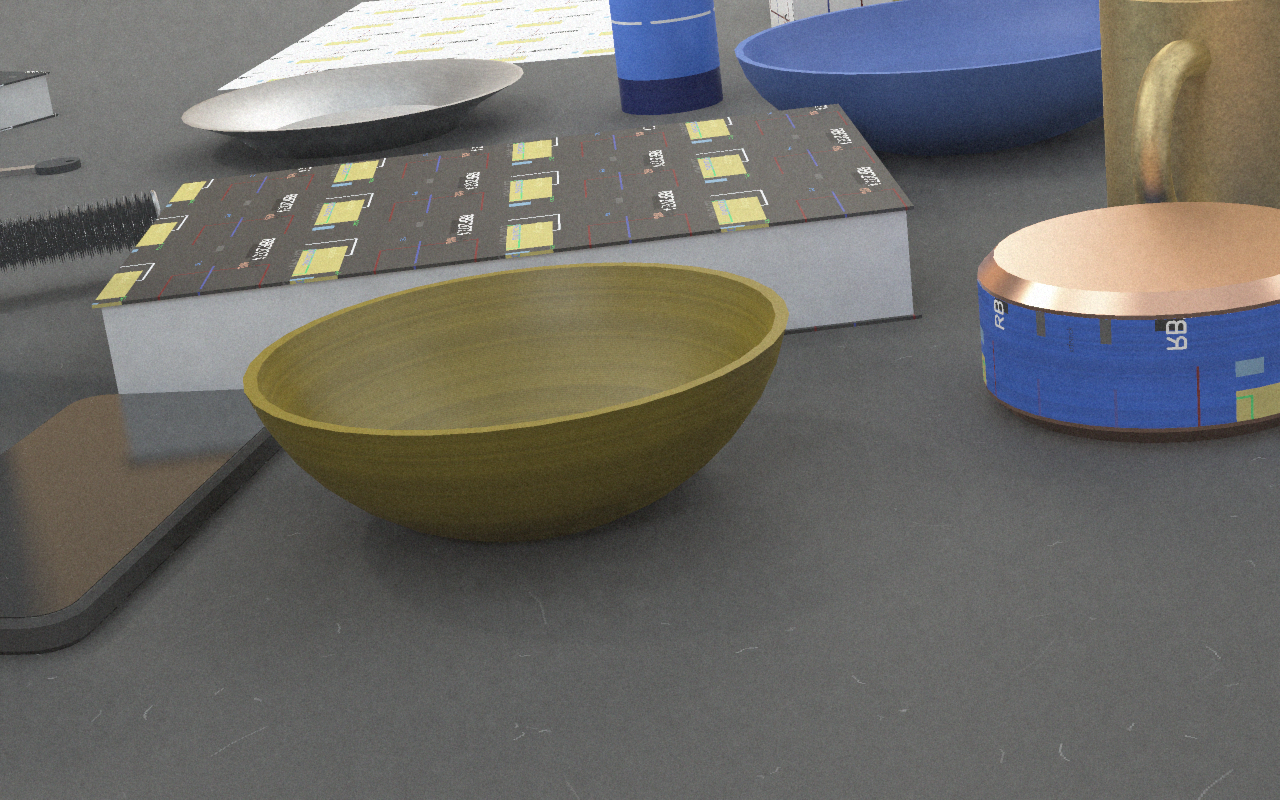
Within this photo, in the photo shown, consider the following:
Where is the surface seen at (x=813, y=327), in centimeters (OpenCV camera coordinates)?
(4.7, -2.0, 56.7)

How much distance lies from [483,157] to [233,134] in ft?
0.719

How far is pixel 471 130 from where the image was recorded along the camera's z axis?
0.897 metres

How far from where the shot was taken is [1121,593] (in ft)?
1.280

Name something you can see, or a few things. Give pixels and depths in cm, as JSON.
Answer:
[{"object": "mug", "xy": [1211, 103], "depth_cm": 55.0}]

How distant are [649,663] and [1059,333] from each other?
0.134m

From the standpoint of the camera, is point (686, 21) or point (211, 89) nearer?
point (686, 21)

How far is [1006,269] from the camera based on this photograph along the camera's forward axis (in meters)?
0.478

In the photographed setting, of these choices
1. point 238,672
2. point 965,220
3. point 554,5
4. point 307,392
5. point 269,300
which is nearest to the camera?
point 238,672

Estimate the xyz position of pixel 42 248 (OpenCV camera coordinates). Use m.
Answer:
(-0.200, -0.051, 0.694)

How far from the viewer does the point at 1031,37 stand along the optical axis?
2.728 feet

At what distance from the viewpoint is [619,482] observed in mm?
423

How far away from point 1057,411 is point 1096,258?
0.039 meters

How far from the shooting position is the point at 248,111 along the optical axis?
0.937 meters

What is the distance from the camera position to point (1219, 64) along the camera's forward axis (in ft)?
1.792

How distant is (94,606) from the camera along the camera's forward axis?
426mm

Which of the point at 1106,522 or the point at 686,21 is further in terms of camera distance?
the point at 686,21

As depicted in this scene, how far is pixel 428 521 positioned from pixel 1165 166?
21.9 cm
